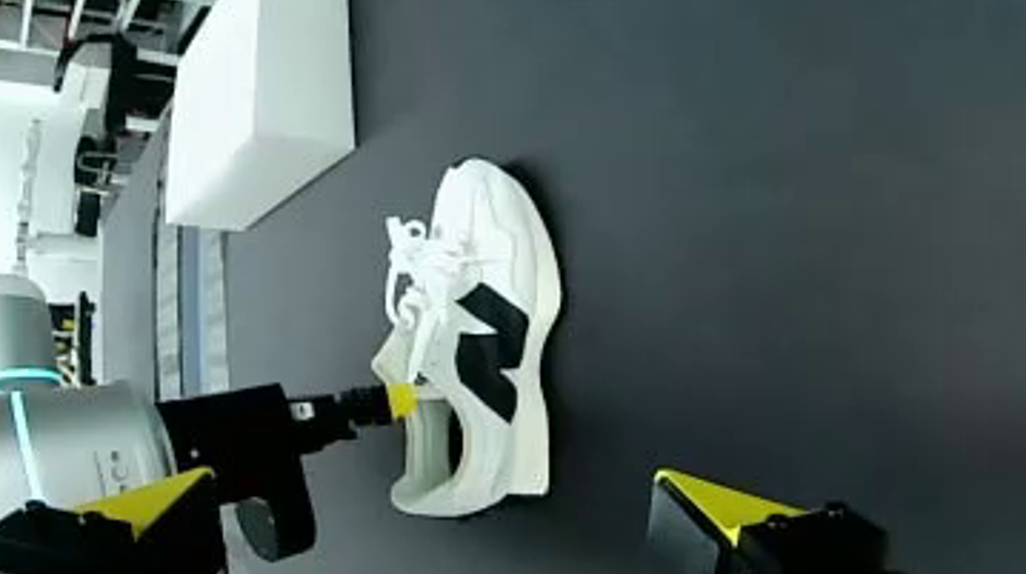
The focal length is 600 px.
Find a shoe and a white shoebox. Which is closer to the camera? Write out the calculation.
Shoe: pixel (472, 275), depth ≈ 46.1 cm
White shoebox: pixel (264, 115), depth ≈ 64.8 cm
Comparison: 46.1 < 64.8
Closer to the camera: shoe
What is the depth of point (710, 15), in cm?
37.4
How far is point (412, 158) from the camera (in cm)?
63.8
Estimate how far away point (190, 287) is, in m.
1.298
